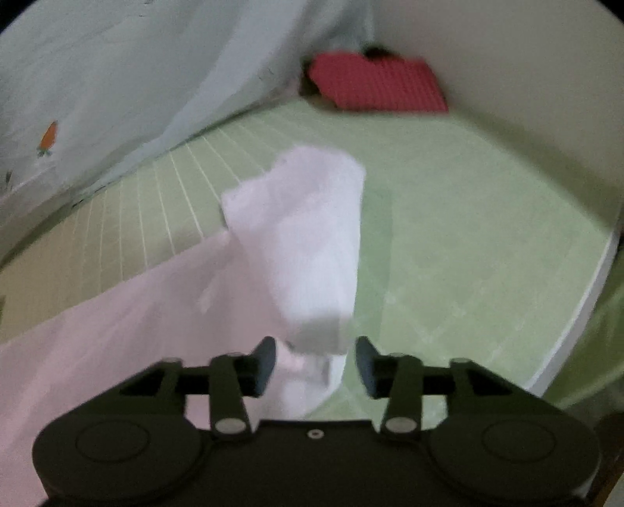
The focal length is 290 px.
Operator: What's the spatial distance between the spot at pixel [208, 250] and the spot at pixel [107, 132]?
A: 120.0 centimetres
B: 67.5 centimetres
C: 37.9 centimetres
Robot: C
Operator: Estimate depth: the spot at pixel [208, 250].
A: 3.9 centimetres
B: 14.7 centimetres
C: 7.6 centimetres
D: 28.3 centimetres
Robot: D
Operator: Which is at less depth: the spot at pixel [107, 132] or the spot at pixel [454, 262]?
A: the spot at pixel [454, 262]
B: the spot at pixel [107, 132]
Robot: A
